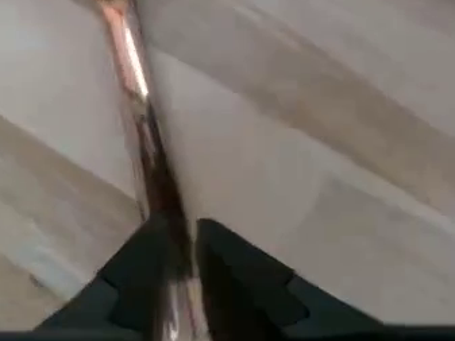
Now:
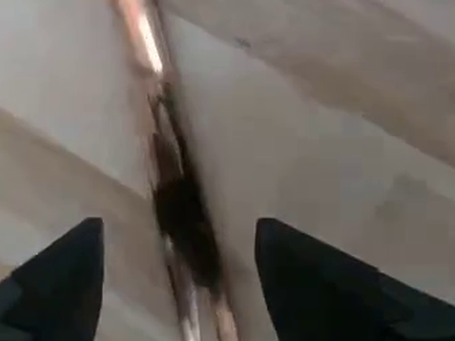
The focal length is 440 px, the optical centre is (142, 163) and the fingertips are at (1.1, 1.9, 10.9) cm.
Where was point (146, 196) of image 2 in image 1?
[133, 196]
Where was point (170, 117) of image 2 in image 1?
[153, 133]
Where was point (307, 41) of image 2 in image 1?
[256, 70]
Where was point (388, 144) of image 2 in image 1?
[317, 152]
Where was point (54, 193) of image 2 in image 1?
[51, 194]
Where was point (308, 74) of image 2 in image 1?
[255, 95]
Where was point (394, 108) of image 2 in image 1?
[321, 124]
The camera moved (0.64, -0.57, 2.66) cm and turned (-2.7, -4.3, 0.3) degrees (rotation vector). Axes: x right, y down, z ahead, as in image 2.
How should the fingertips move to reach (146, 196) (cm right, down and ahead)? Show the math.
Same point in image 1: (133, 196)
Lens distortion: small
Corrected for the turn = (133, 196) rotated by (2.7, 4.3, -0.3) degrees = (166, 175)
Parallax in y = 175 − 196 = -21 px
Pixels from centre = 175 − 163 = 12 px
Depth = (focal length × move down − pixels from centre × move ahead) / parallax = (440 × (-0.57) − 12 × 2.66) / (-21) = (-250.8 − 31.92) / (-21) = -282.72 / (-21) = 13.5 cm
Right of the camera = (x − centre x) × depth / focal length = (146 − 142) × 13.5 / 440 = 0.1 cm
Down from the camera = (y − centre y) × depth / focal length = (196 − 163) × 13.5 / 440 = 1.0 cm
Offset = (right, down, depth) − fingertips = (0.1, 1.0, 13.5) − (1.1, 1.9, 10.9) = (-1.0, -0.9, 2.6) cm
Between the fingers? no
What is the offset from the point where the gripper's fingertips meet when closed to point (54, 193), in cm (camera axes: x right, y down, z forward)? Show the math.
Same point in image 1: (51, 194)
Lens distortion: small
Corrected for the turn = (51, 194) rotated by (2.7, 4.3, -0.3) degrees = (85, 173)
Parallax in x = 85 − 54 = 31 px
Pixels from centre = 85 − 142 = -57 px
Depth = (focal length × move right − pixels from centre × move ahead) / parallax = (440 × 0.64 − (-57) × 2.66) / 31 = (281.6 − (-151.62)) / 31 = 433.22 / 31 = 14.0 cm
Right of the camera = (x − centre x) × depth / focal length = (54 − 142) × 14.0 / 440 = -2.8 cm
Down from the camera = (y − centre y) × depth / focal length = (193 − 163) × 14.0 / 440 = 1.0 cm
Offset = (right, down, depth) − fingertips = (-2.8, 1.0, 14.0) − (1.1, 1.9, 10.9) = (-3.9, -0.9, 3.1) cm
Between the fingers? no
